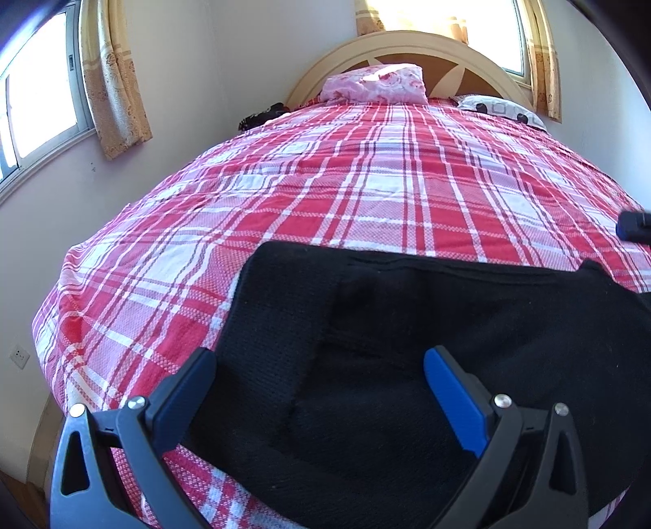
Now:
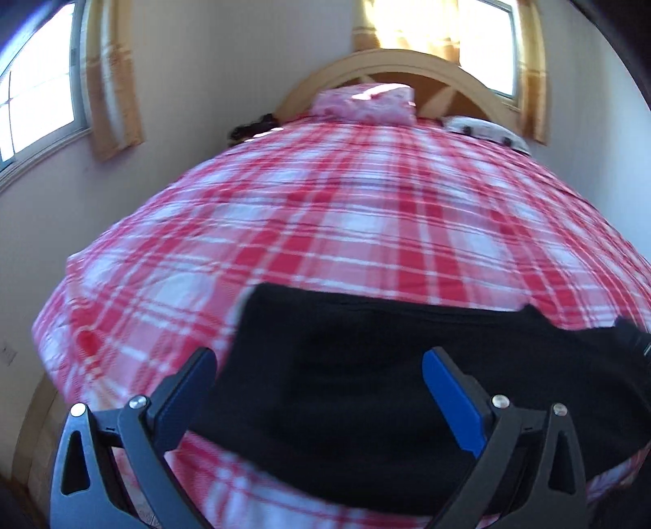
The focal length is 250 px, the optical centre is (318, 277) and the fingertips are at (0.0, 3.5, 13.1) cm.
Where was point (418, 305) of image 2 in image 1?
[465, 263]
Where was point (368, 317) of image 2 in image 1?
[402, 278]
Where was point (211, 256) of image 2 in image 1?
[212, 226]
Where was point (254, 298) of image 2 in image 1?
[258, 258]
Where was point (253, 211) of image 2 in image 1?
[262, 180]
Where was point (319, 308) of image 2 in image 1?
[339, 268]
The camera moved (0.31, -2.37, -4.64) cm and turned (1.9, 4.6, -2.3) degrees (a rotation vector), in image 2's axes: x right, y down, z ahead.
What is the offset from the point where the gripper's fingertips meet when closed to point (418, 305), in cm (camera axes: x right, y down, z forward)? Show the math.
In image 1: (465, 263)
Lens distortion: too large to triangulate
Depth by eye ≈ 18.3 cm
Right of the camera ≈ 7.8 cm
Down from the camera ≈ 2.2 cm
Offset = (right, down, depth) - fingertips = (7.8, 2.2, 18.3) - (0.0, 3.5, 13.1) = (7.8, -1.3, 5.2) cm
Between the fingers? no
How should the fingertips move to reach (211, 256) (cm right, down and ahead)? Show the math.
In image 1: (212, 226)
Lens distortion: too large to triangulate
Depth by eye ≈ 26.4 cm
Right of the camera ≈ -12.1 cm
Down from the camera ≈ -2.4 cm
Offset = (right, down, depth) - fingertips = (-12.1, -2.4, 26.4) - (0.0, 3.5, 13.1) = (-12.1, -5.9, 13.3) cm
Between the fingers? no
